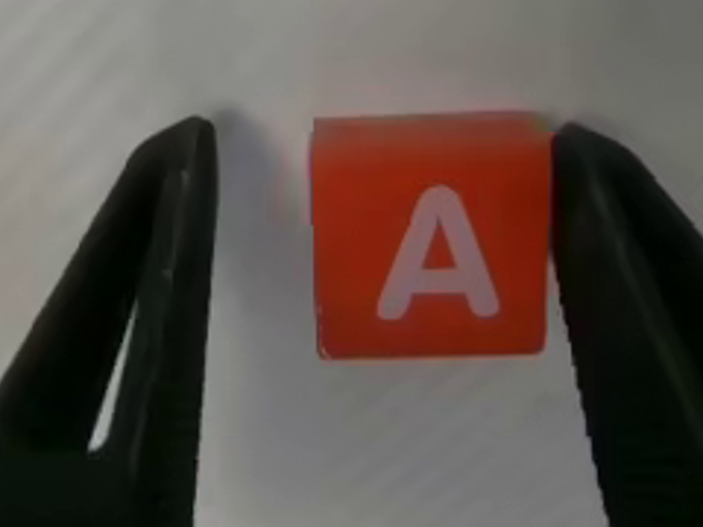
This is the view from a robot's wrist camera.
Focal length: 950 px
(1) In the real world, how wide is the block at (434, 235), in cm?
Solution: I'd estimate 2.9 centimetres.
